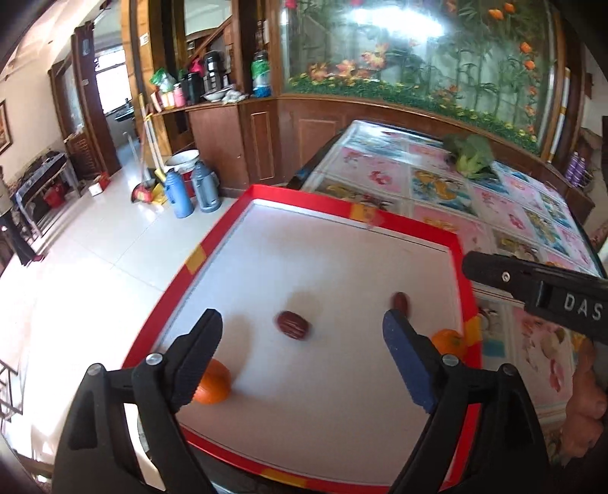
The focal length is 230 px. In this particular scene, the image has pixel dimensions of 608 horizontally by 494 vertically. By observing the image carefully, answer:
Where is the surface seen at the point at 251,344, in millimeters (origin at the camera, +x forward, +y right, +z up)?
(167, -38, -72)

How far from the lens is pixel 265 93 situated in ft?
3.75

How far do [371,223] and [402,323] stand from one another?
182mm

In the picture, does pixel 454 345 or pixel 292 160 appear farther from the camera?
pixel 292 160

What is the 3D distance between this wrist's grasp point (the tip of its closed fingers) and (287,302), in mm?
65

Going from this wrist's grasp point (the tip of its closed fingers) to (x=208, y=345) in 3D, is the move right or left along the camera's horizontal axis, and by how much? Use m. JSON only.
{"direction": "left", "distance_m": 0.039}

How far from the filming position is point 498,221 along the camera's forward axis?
0.969 ft

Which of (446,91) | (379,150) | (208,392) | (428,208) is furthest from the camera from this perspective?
(446,91)

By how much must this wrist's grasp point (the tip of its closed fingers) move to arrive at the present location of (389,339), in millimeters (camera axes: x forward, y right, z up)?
(-37, 39, -5)

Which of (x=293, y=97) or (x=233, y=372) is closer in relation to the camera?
(x=233, y=372)

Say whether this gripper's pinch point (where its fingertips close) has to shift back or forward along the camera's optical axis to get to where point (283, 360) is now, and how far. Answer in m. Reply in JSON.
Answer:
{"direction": "forward", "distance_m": 0.028}

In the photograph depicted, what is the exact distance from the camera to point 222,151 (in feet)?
4.50

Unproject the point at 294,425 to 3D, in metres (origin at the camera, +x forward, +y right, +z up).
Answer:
(0.125, -0.005, -0.117)

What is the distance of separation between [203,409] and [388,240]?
0.24m

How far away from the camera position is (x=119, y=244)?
4.386 feet

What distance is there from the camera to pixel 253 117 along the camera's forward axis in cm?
121.3

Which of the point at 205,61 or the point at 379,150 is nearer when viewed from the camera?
the point at 379,150

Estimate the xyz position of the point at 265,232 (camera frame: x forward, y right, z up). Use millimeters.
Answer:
(251, -39, 19)

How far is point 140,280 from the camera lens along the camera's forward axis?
1.13 meters

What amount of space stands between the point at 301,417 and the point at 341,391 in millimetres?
33

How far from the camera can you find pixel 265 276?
211 mm

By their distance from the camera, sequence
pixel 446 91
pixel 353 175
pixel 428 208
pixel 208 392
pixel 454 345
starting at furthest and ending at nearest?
pixel 446 91 > pixel 353 175 > pixel 428 208 > pixel 454 345 > pixel 208 392

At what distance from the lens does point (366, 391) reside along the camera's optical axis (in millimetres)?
141

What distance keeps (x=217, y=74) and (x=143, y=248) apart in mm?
1299

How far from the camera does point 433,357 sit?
67mm

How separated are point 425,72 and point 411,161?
1.00m

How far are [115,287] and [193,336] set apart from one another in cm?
149.5
